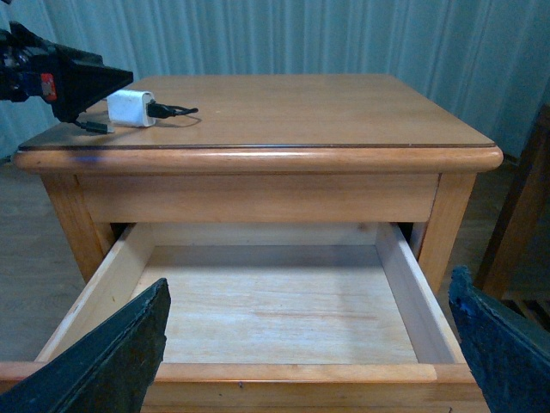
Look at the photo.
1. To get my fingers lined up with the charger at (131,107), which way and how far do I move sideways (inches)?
6.7 in left
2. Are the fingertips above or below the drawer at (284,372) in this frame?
above
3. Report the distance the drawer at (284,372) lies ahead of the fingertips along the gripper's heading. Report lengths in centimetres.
6.6 cm
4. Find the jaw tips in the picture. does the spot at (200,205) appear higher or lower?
higher
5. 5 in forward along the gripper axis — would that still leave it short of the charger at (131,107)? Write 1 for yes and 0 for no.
1
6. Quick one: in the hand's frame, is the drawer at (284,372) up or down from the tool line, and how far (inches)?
5.4 in down
